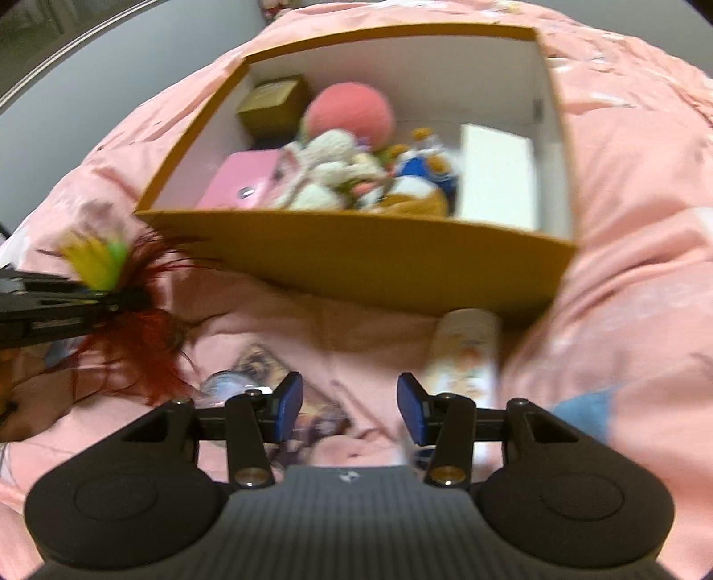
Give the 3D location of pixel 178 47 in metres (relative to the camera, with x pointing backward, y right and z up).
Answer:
(-1.138, -0.883, 1.283)

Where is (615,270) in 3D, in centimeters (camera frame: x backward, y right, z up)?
(-13.9, 14.3, 1.7)

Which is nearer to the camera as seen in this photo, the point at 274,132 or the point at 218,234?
the point at 218,234

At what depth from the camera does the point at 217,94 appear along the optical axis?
265 mm

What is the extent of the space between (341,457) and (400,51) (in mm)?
332

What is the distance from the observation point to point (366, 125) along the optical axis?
0.845 ft

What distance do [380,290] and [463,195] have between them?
90 mm

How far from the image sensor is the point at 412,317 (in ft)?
0.776

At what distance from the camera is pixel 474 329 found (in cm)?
19.2

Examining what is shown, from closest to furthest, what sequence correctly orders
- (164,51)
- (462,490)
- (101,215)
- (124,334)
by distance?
1. (462,490)
2. (124,334)
3. (101,215)
4. (164,51)

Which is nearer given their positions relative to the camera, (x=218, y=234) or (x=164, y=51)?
(x=218, y=234)

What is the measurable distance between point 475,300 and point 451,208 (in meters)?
0.074

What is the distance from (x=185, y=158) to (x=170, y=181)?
2.6 centimetres

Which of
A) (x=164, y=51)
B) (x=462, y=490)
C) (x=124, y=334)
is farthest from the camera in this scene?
(x=164, y=51)

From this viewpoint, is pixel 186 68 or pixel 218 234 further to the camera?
pixel 186 68

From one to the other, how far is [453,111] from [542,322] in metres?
0.240

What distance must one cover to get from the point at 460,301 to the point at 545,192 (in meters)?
0.101

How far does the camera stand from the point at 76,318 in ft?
0.453

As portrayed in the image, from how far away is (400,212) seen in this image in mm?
188

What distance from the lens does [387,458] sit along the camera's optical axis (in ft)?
0.599

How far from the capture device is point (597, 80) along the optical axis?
375mm

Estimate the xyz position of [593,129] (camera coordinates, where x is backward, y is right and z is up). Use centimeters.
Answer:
(-20.3, 20.9, 14.9)

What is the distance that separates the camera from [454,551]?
0.036 meters
